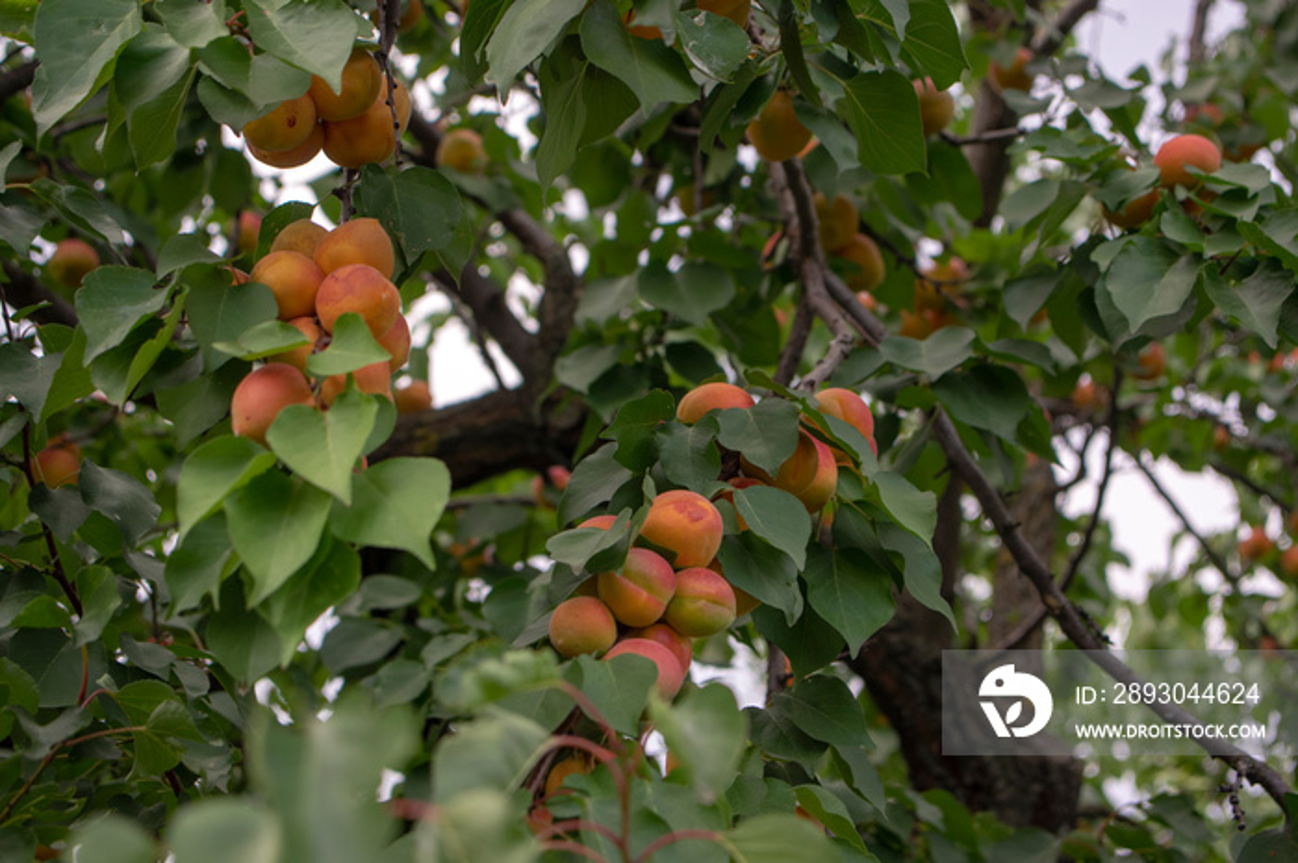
Taking 60 inches as the threshold, is the apricot cluster located at (690, 546) beyond it from the camera? Yes or no?
Answer: no
In the actual world, the point at (336, 121) is how far from the apricot cluster located at (690, 546)?
Answer: 13 inches
Looking at this photo, what's the depth of the apricot located at (685, 528)?
Answer: 38 inches
Tell me how far into the scene the green leaf located at (275, 528) sits, measured from the camera.
Answer: 32 inches
dist the green leaf located at (275, 528) to the apricot located at (685, 528)?
Answer: 10 inches
Camera-to-point at (206, 399) range?
Answer: 37 inches
If I'm looking through this camera, how far away is the point at (336, 121)?
Answer: 40 inches
Going by depth from the camera, is the point at (763, 507) the nearer one relative to the point at (1159, 283)? Yes or no?
Answer: yes
